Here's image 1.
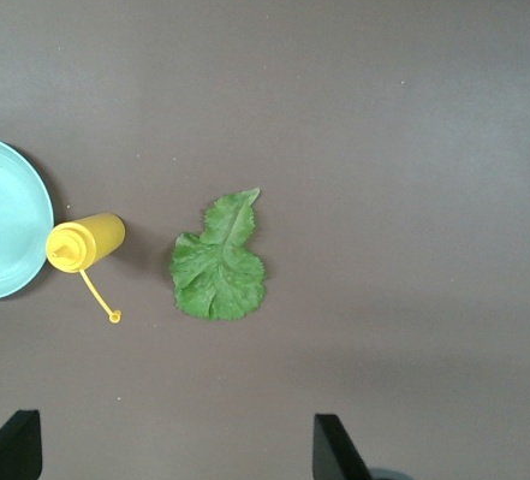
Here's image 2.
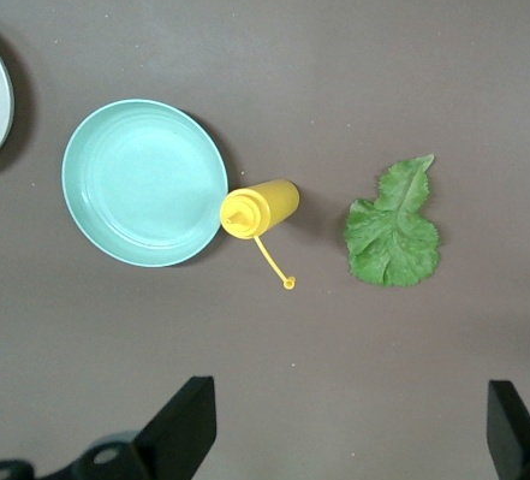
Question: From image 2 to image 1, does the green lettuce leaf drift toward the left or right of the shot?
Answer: left

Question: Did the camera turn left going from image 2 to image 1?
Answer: no

